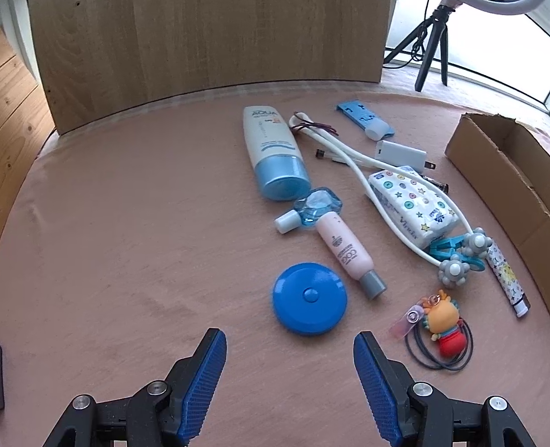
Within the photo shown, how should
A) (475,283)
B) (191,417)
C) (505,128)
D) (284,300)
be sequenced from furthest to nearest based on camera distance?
(505,128), (475,283), (284,300), (191,417)

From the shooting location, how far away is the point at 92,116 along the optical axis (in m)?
0.307

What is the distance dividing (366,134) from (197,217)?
0.199 meters

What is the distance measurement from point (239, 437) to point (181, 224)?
6.39 inches

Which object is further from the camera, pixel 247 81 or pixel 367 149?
pixel 247 81

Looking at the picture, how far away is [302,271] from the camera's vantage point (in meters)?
0.172

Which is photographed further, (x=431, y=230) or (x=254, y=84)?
(x=254, y=84)

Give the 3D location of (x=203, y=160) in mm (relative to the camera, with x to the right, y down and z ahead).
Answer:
(-69, -63, 257)

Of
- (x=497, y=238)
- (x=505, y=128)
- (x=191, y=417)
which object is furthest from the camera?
(x=505, y=128)

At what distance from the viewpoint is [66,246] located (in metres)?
0.200

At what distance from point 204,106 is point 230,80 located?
0.060 meters

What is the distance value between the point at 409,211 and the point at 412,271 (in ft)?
0.153

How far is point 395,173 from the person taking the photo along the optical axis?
21.2 cm

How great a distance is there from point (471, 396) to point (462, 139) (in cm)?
25.9

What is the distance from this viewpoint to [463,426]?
0.048 metres

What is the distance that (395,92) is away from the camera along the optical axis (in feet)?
1.236

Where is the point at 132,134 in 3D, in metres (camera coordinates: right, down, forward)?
(-0.173, -0.113, 0.291)

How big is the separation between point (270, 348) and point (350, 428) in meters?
0.073

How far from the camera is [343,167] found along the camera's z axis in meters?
0.253

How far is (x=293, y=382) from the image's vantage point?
5.74 inches

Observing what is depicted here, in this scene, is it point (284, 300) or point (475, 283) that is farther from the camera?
point (475, 283)

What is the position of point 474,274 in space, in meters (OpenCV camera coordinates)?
(0.172, 0.038, 0.188)

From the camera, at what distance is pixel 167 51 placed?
283 millimetres
